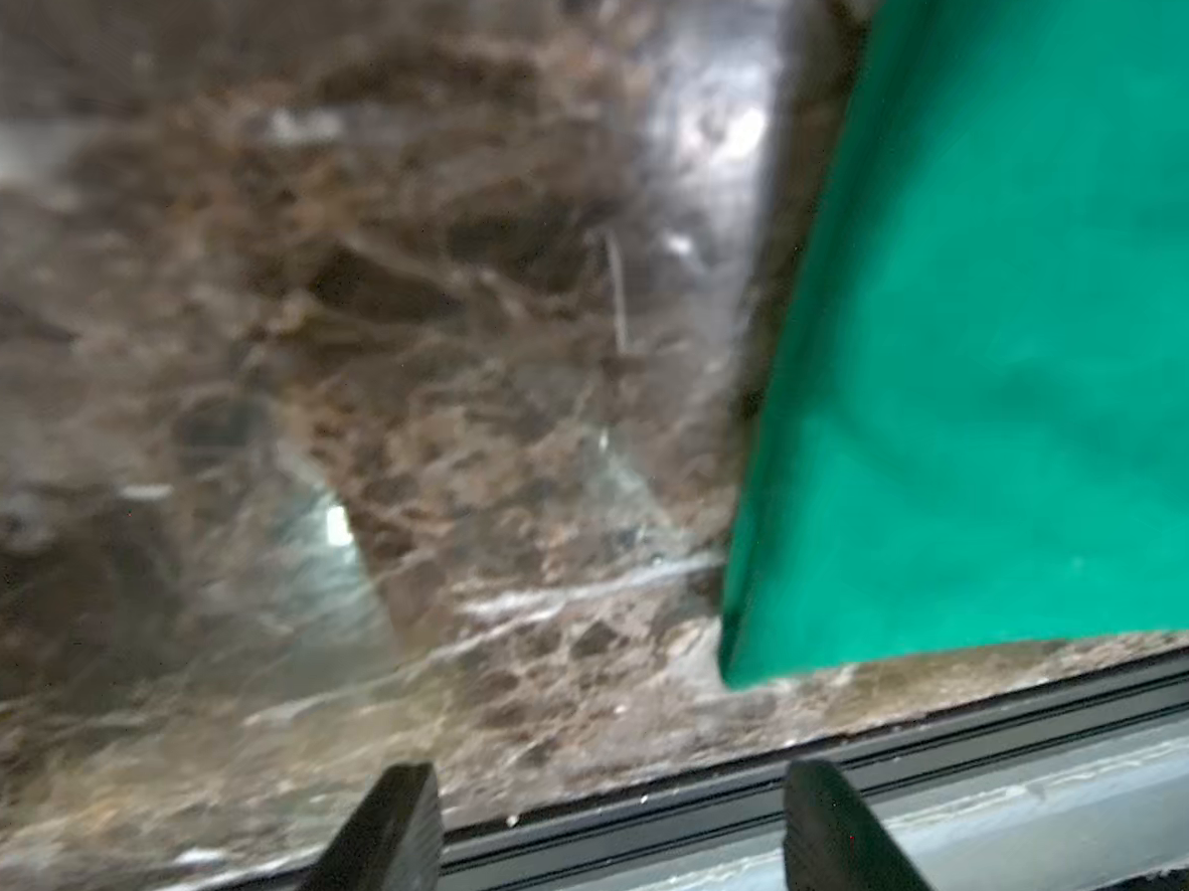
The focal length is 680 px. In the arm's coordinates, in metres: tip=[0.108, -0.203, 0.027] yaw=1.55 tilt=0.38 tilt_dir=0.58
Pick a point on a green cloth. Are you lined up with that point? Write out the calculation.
Green cloth: at (1181, 351)
Going straight down, the gripper lands at: (581, 661)
Offset right in the picture ≈ 0.072 m
Offset up in the picture ≈ 0.053 m
Picture right, in the arm's axes = (cos(yaw), sin(yaw)) = (cos(1.55), sin(1.55)) = (0.021, 1.000)
Picture up, in the arm's axes = (-sin(yaw), cos(yaw)) = (-1.000, 0.021)
Move = offset right · picture right + offset up · picture up = 0.072 · (0.021, 1.000) + 0.053 · (-1.000, 0.021) = (-0.051, 0.073) m
New position = tip + move = (0.108, -0.203) + (-0.051, 0.073) = (0.057, -0.130) m
Length of the move = √((-0.051)² + 0.073²) = 0.089 m
Lined up (within 0.02 m)? 0.089 ≥ 0.02, so no
